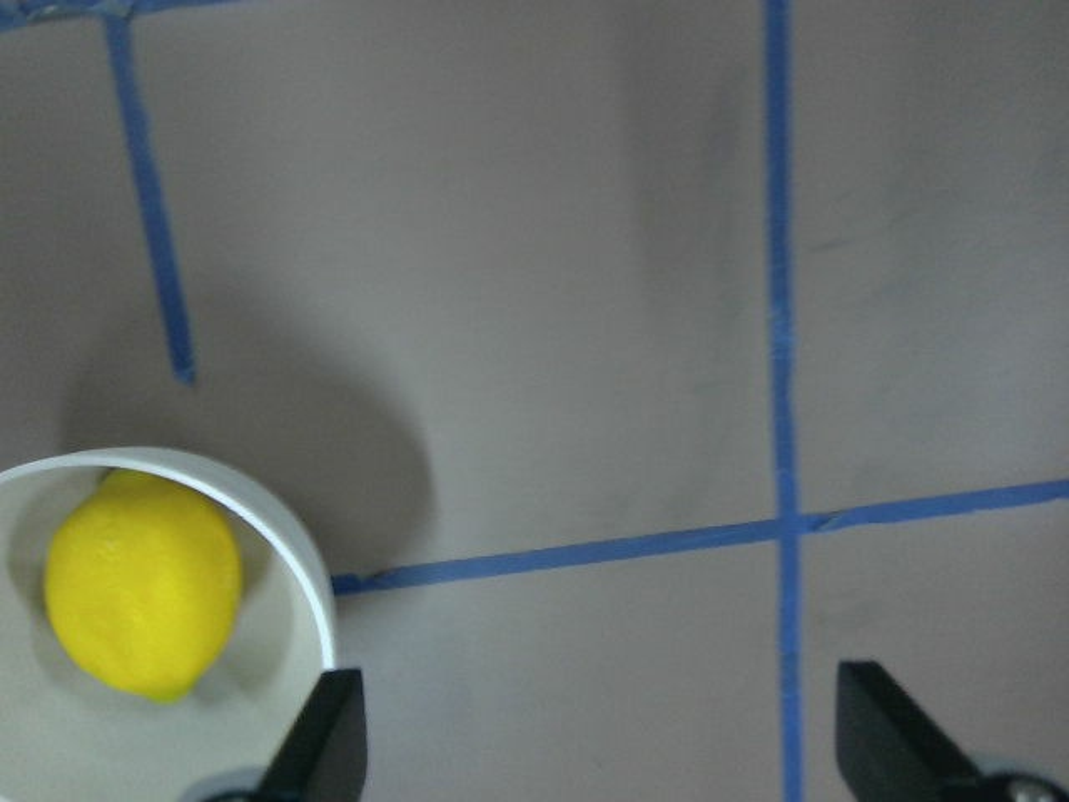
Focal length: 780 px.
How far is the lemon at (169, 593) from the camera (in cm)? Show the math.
True span ≈ 7.0 cm
Opposite edges: (48, 553), (235, 615)
Apparent span = √((235 - 48)² + (615 - 553)²) = 197 px
Distance = focal length · true span / apparent span = 780 · 7.0 / 197 = 27.7 cm
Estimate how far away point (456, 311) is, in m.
0.315
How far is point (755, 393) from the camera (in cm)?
32.9
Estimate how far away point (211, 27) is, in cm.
28.5
